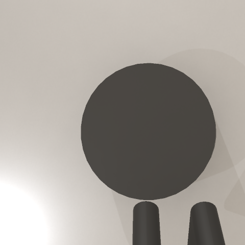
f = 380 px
Say the depth of the cap at (148, 131).
1. 28mm
2. 134mm
3. 47mm
4. 80mm
2
From this vantage point, how far off is pixel (168, 0)?
1. 220mm
2. 153mm
2
what's the real distance pixel (168, 0) to the cap at (148, 131)
1. 27mm
2. 57mm
3. 118mm
4. 13mm
2
What distance separates pixel (221, 130) from the camera?
1. 85mm
2. 145mm
2
What's the depth of pixel (58, 134) in this frame?
1. 237mm
2. 162mm
3. 346mm
4. 505mm
2
What's the range from the camera to pixel (130, 45)?
1. 1271mm
2. 632mm
3. 314mm
4. 156mm
4
Pixel (81, 172) from pixel (130, 45), distance?
1. 13mm
2. 28mm
3. 57mm
4. 118mm
3
Give the depth of pixel (183, 41) relative to the camera.
1. 151mm
2. 73mm
3. 35mm
4. 311mm
1
